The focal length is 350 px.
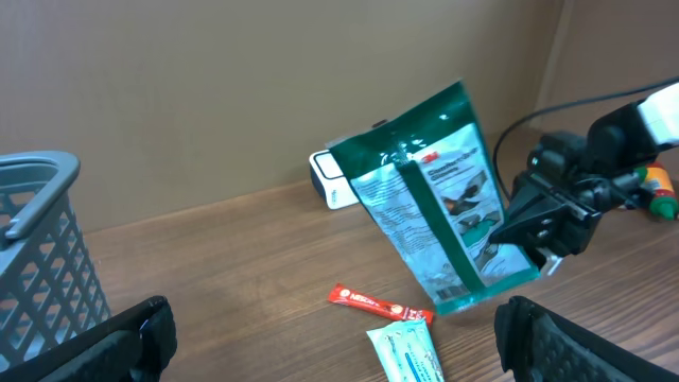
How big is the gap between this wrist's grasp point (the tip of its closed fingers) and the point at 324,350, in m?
0.41

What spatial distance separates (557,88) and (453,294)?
34.95 inches

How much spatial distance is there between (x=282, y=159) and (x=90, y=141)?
1.210ft

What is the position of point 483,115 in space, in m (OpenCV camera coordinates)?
(0.415, -0.223, 0.995)

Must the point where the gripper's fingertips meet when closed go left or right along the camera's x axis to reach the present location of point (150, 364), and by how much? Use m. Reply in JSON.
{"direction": "left", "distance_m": 0.046}

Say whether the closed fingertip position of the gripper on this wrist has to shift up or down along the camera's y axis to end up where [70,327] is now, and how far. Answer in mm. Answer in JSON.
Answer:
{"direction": "down", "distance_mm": 94}

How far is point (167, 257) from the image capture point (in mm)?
628

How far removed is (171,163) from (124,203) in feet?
0.41

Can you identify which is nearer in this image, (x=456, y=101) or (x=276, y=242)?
(x=456, y=101)

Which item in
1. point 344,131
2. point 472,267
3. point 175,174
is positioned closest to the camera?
point 472,267

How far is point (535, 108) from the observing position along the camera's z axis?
1.07 metres

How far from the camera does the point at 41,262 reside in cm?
28.8

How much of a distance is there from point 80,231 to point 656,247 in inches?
34.48

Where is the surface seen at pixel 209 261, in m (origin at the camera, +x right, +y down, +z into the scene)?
(-0.234, 0.125, 0.615)

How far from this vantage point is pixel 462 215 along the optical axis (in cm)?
34.2

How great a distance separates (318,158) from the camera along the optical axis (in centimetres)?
76.0

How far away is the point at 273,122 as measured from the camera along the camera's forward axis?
2.455ft

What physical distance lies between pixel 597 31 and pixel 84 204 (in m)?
1.25

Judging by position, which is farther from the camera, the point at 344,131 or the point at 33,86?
the point at 344,131

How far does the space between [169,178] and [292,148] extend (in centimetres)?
27.0

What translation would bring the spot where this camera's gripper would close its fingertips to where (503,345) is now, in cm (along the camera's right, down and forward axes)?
(4.8, 1.0, 0.3)

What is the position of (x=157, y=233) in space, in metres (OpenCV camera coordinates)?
(-0.366, 0.084, 0.687)

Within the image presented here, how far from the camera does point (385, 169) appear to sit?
0.999 ft

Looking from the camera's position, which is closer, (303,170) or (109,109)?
(109,109)

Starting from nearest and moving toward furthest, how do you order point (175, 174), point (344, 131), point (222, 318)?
point (222, 318) → point (175, 174) → point (344, 131)

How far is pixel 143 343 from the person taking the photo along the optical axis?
0.268 feet

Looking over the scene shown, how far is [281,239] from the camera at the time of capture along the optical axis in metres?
0.66
